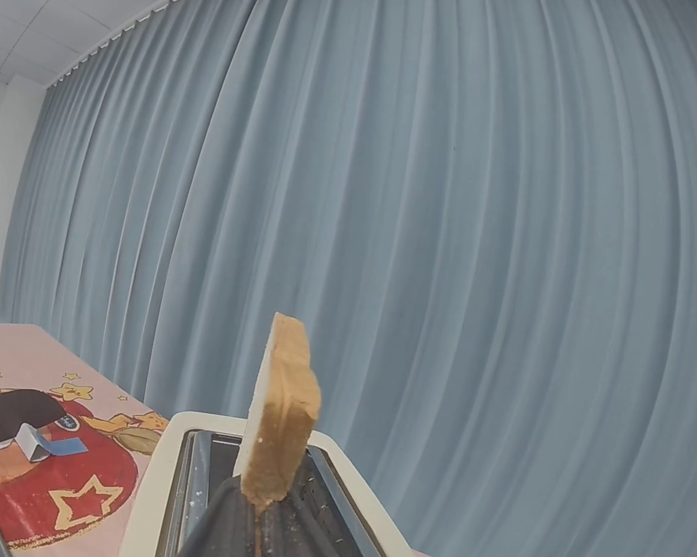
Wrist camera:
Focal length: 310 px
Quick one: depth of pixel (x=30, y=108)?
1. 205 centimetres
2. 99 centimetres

1

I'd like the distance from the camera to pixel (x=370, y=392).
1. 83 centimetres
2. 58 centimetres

1

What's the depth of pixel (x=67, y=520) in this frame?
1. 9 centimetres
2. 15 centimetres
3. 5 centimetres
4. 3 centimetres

2

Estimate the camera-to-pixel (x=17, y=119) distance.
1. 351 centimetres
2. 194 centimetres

2

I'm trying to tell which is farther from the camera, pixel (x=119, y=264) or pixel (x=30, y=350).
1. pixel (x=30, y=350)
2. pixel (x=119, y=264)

2

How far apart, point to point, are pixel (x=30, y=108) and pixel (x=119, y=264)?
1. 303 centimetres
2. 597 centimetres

1

